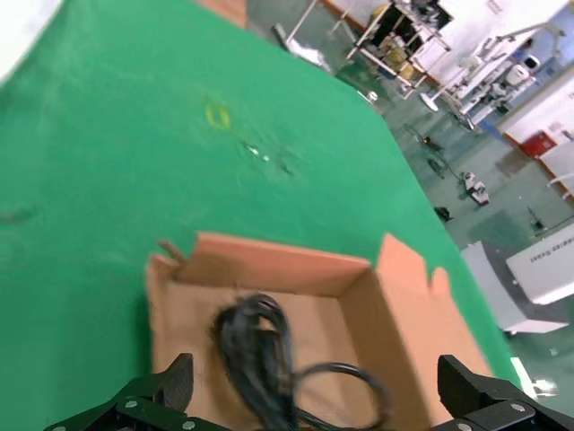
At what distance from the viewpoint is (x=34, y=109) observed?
0.909ft

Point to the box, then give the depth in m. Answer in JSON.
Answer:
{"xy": [269, 265], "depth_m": 0.286}

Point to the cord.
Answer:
[256, 350]

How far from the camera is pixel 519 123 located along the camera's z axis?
5594mm

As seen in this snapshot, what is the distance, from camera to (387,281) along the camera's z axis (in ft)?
1.13

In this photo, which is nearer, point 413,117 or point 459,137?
point 413,117

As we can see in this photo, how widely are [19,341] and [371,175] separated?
50.9cm

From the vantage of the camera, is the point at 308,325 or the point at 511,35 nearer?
the point at 308,325

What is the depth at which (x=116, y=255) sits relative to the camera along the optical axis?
25.5cm

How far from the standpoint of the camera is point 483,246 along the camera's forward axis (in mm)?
2120

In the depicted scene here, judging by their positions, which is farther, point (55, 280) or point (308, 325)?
point (308, 325)

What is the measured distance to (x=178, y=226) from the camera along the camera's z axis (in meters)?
0.30

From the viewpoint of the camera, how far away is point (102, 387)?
0.667 feet

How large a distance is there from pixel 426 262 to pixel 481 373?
157mm

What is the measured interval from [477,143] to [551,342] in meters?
3.40

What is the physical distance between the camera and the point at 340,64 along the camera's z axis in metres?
3.85

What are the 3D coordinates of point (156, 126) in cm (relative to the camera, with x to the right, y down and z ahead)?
(-13.7, -9.4, 36.2)

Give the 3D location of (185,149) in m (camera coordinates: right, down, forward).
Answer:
(-0.108, -0.071, 0.366)

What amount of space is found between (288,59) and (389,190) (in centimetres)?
32.6
